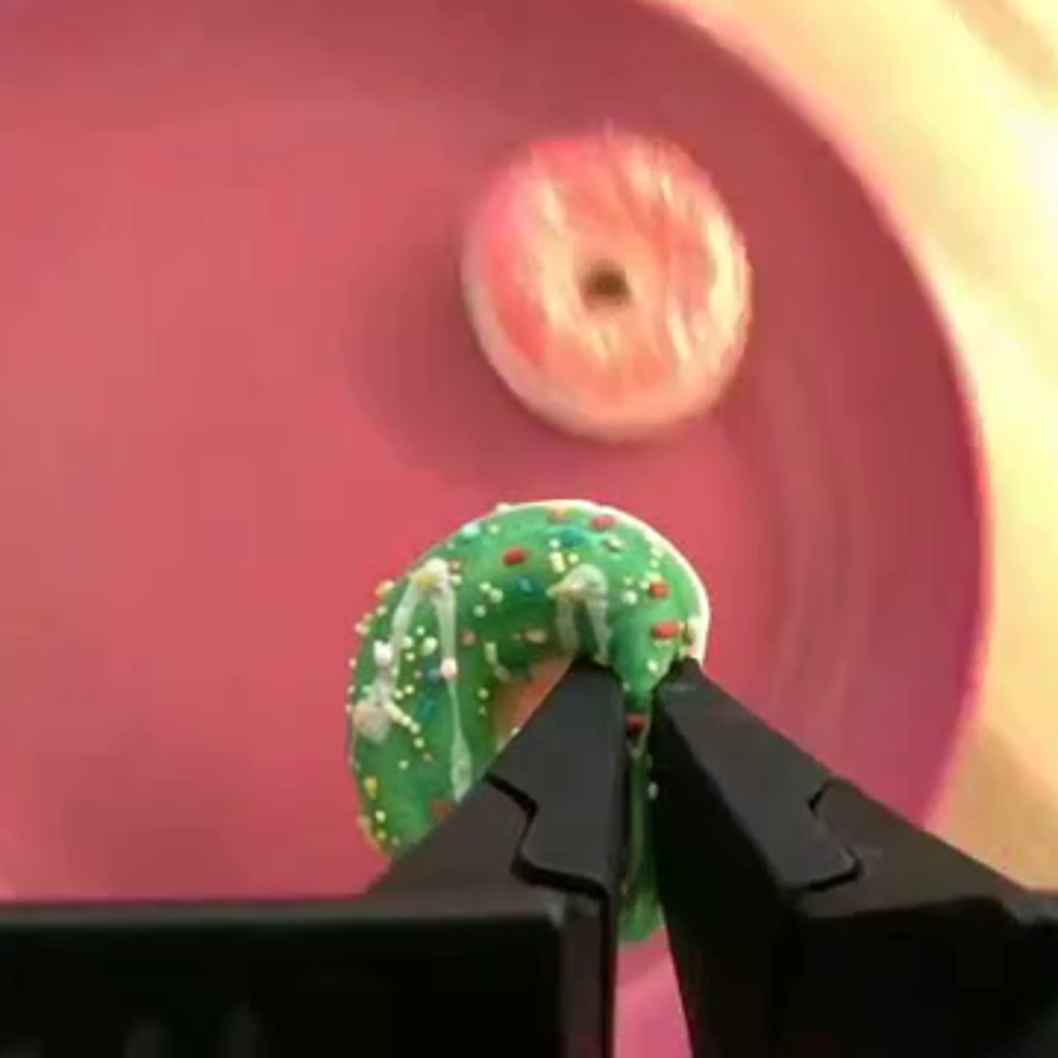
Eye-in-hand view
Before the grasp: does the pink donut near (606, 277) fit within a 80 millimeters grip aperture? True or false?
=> True
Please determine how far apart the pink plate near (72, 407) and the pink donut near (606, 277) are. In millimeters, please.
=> 87 millimeters
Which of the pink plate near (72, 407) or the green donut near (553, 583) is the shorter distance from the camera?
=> The green donut
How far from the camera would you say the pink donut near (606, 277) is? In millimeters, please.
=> 152 millimeters
